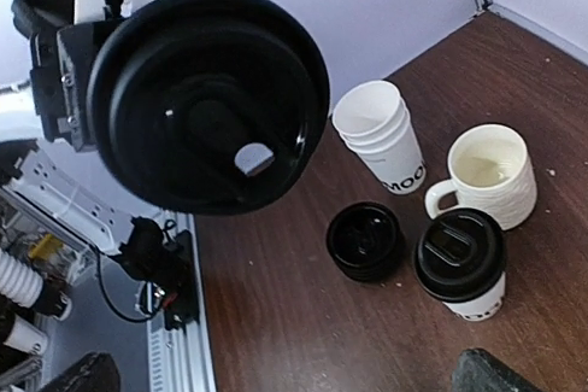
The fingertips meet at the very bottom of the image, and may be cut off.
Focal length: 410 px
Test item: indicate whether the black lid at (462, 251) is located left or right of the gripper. right
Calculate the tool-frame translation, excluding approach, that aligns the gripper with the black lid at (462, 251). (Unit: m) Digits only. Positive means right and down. [0.154, 0.112]
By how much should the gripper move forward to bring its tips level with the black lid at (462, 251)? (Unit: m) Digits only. 0.203
